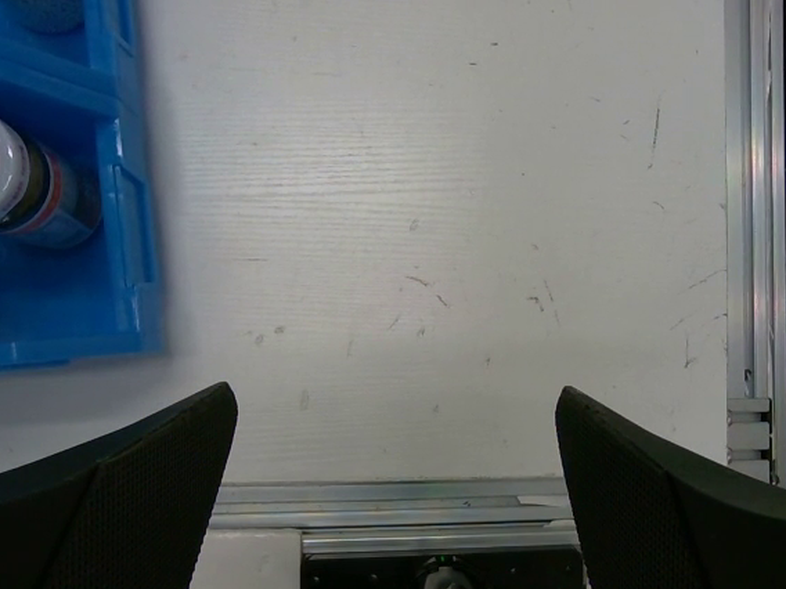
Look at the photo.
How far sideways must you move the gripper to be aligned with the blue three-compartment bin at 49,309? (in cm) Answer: left 24.4 cm
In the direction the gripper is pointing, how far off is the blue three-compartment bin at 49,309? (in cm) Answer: 16.2 cm
